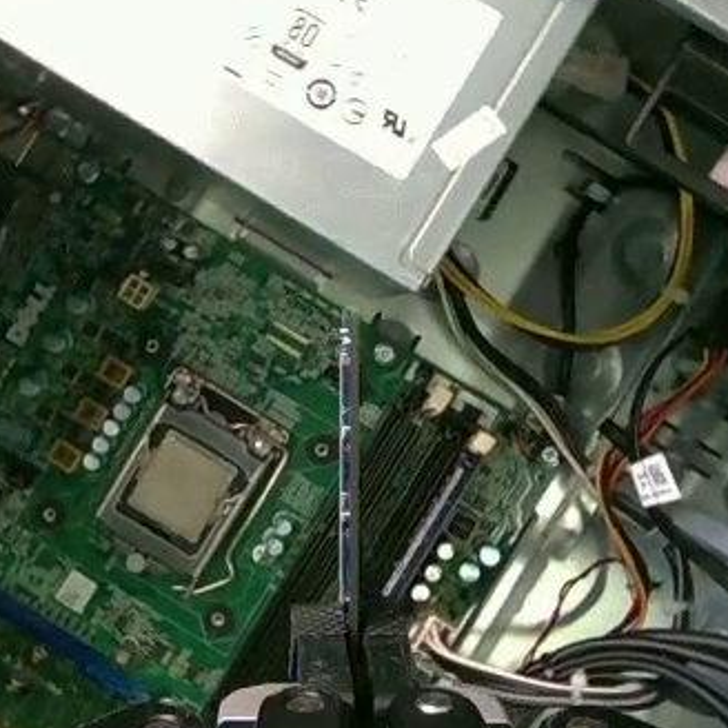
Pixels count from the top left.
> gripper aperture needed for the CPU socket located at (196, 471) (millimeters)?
47
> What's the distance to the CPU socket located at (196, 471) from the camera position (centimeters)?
32.6
